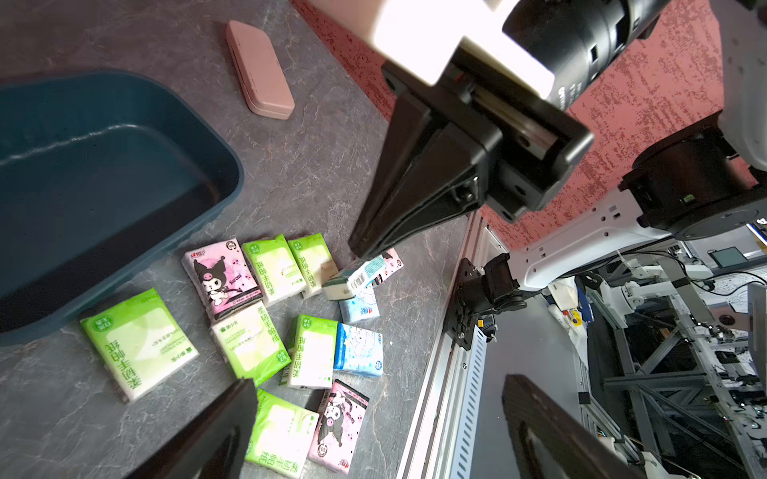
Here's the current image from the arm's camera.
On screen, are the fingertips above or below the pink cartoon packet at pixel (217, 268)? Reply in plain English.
The fingertips appear below the pink cartoon packet at pixel (217, 268) in the 2D image.
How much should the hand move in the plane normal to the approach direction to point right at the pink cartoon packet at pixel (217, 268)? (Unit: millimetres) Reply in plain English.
In the tool frame, pointing the fingers straight at the pink cartoon packet at pixel (217, 268) calls for a shift of 173 mm to the left and 68 mm down.
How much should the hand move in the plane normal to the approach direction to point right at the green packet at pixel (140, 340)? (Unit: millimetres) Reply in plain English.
To line the gripper up with the green packet at pixel (140, 340) in its own frame, it should move 204 mm to the left and 88 mm down.
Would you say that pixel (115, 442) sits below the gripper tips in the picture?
Yes.
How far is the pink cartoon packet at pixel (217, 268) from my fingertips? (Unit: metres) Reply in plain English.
The pink cartoon packet at pixel (217, 268) lies roughly 0.258 m from the fingertips.
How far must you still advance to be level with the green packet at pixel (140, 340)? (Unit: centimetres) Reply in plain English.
The approach depth from the fingertips to the green packet at pixel (140, 340) is about 10.4 cm.
